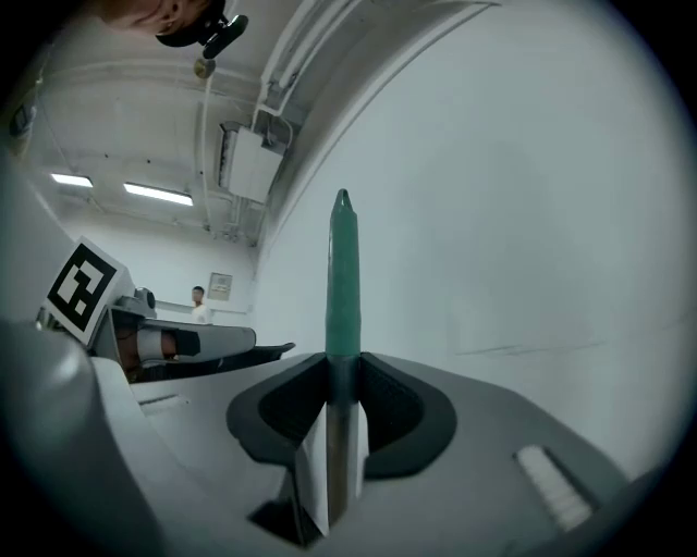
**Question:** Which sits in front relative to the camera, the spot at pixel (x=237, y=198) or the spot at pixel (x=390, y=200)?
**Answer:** The spot at pixel (x=390, y=200).

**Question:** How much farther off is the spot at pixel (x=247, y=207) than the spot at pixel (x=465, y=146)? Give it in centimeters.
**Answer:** 231.4 centimeters.

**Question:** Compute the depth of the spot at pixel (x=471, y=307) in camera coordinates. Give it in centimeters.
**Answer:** 18.8 centimeters.

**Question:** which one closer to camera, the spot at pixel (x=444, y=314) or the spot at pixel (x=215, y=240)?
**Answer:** The spot at pixel (x=444, y=314).

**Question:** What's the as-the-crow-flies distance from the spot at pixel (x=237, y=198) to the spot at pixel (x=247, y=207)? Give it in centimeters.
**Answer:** 26.5 centimeters.

